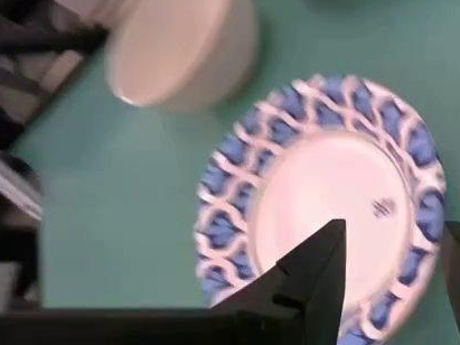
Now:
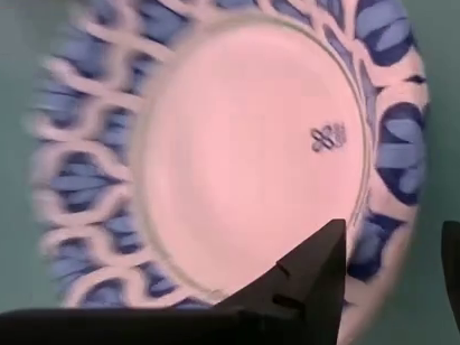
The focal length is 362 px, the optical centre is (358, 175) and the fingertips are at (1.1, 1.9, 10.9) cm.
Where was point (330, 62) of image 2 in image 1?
[389, 162]
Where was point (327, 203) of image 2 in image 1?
[381, 250]
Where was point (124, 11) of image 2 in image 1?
[263, 127]
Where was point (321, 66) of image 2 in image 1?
[383, 164]
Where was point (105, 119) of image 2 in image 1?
[239, 190]
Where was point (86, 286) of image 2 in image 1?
[220, 298]
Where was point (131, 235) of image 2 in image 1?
[246, 268]
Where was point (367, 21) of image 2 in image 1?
[413, 144]
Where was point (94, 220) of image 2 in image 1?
[227, 255]
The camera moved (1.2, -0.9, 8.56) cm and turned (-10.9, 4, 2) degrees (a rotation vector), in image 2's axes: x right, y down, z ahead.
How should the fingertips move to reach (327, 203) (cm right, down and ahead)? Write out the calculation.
In image 1: (381, 250)
Lens distortion: small
With the camera's turn undone = (381, 250) rotated by (10.9, -4, -2) degrees = (357, 180)
Parallax in x = 357 - 327 = 30 px
Pixels from centre = 357 - 358 = -1 px
Depth = (focal length * move right - pixels from centre * move ahead) / parallax = (362 * 1.2 - (-1) * 8.56) / 30 = (434.4 - (-8.56)) / 30 = 442.96 / 30 = 14.8 cm
Right of the camera = (x - centre x) * depth / focal length = (327 - 358) * 14.8 / 362 = -1.3 cm
Down from the camera = (y - centre y) * depth / focal length = (203 - 175) * 14.8 / 362 = 1.1 cm
Offset = (right, down, depth) - fingertips = (-1.3, 1.1, 14.8) - (1.1, 1.9, 10.9) = (-2.4, -0.8, 3.9) cm
If I closed now, would that point be between the fingertips? no
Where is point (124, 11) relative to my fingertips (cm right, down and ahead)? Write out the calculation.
In image 1: (263, 127)
Lens distortion: small
With the camera's turn undone = (263, 127) rotated by (10.9, -4, -2) degrees = (227, 56)
Parallax in x = 227 - 124 = 103 px
Pixels from centre = 227 - 358 = -131 px
Depth = (focal length * move right - pixels from centre * move ahead) / parallax = (362 * 1.2 - (-131) * 8.56) / 103 = (434.4 - (-1121.36)) / 103 = 1555.76 / 103 = 15.1 cm
Right of the camera = (x - centre x) * depth / focal length = (124 - 358) * 15.1 / 362 = -9.8 cm
Down from the camera = (y - centre y) * depth / focal length = (11 - 175) * 15.1 / 362 = -6.8 cm
Offset = (right, down, depth) - fingertips = (-9.8, -6.8, 15.1) - (1.1, 1.9, 10.9) = (-10.9, -8.7, 4.2) cm
If I closed now, would that point be between the fingertips? no
